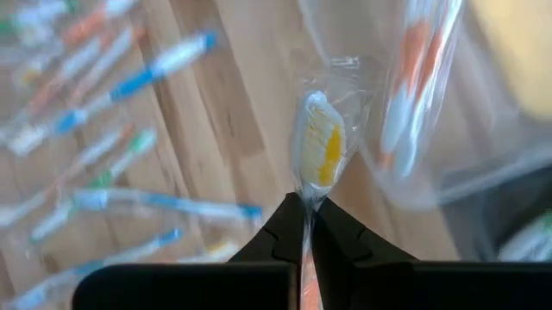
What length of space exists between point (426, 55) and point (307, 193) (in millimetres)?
217

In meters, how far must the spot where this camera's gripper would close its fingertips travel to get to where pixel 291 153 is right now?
0.15

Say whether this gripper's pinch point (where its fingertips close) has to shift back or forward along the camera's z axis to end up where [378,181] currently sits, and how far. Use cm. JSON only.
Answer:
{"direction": "forward", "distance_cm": 14.6}

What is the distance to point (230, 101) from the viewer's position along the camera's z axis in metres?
0.27

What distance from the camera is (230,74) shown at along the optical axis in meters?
0.27

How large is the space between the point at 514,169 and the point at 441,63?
0.11 metres

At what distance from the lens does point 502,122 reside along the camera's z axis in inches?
9.54

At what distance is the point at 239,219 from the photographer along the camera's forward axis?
0.27 m

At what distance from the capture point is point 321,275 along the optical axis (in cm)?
8.1

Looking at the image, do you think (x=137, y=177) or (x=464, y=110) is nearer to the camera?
(x=464, y=110)

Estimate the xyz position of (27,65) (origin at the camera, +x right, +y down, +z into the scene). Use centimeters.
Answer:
(-26.5, -9.3, 28.7)

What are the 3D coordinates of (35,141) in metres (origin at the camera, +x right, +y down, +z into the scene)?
(-0.257, -0.014, 0.287)

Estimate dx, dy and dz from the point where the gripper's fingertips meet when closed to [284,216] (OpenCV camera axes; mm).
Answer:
(-10, 0, -28)

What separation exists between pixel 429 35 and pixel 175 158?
263mm

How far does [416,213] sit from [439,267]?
24.5cm

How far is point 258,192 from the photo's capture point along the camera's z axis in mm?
267

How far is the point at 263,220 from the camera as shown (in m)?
0.27

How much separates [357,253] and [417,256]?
0.763ft

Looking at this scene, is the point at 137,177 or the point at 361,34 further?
the point at 137,177

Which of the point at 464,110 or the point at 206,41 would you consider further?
the point at 206,41

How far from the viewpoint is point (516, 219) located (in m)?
0.24

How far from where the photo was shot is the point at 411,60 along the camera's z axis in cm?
24.9

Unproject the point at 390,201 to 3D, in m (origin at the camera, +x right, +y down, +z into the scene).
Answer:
(0.100, 0.044, 0.255)

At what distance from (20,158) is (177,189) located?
0.577 ft

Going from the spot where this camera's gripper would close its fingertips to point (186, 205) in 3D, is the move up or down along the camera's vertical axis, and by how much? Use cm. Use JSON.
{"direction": "down", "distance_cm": 3.1}
